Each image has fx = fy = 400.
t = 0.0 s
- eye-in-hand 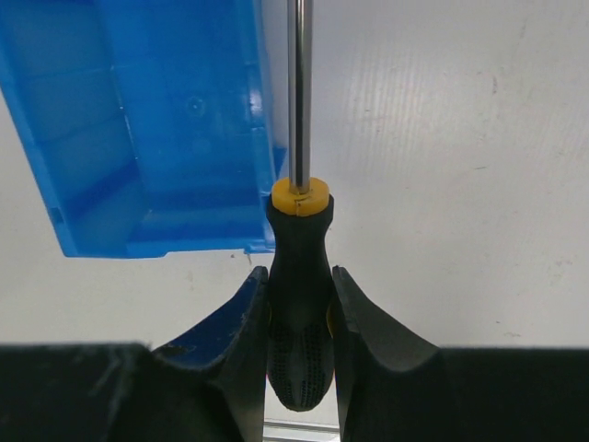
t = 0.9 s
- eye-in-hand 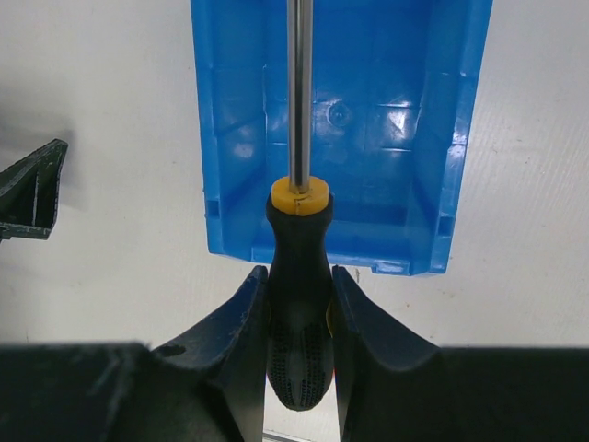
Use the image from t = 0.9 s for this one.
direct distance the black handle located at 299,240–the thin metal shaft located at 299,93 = 4 cm.
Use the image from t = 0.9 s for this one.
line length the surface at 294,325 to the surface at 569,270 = 32 cm.
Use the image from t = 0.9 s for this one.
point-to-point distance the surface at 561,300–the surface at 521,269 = 5 cm.
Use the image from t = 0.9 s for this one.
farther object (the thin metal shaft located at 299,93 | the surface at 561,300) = The surface at 561,300.
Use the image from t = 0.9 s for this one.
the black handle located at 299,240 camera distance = 12 cm.
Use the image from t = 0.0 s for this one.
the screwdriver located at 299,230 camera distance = 13 cm.
